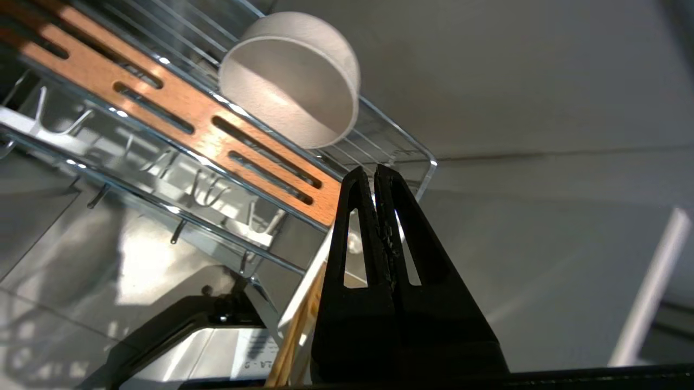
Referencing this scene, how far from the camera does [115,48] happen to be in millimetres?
259

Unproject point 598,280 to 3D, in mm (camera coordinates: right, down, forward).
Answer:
(182, 58, 252)

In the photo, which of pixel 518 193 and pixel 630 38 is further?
pixel 518 193

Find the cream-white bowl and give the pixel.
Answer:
[293, 81]

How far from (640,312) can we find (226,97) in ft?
1.12

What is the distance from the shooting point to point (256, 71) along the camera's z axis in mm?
306

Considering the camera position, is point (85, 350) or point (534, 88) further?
point (85, 350)

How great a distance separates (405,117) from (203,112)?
0.25 meters

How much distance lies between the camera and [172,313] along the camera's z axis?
0.82 metres

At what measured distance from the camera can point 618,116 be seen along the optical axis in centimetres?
28.6

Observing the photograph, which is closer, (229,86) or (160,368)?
(229,86)

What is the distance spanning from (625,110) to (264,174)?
0.30 m

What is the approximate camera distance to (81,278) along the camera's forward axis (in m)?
0.74

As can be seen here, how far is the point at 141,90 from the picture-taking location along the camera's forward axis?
0.27 meters

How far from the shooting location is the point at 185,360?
1.962 feet

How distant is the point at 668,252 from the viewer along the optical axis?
0.777 ft

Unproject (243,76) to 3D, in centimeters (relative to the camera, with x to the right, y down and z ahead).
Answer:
(-9.0, -10.8, 30.5)

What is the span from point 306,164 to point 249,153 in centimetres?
5.0

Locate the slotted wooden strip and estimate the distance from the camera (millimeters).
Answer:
(179, 119), 279 millimeters
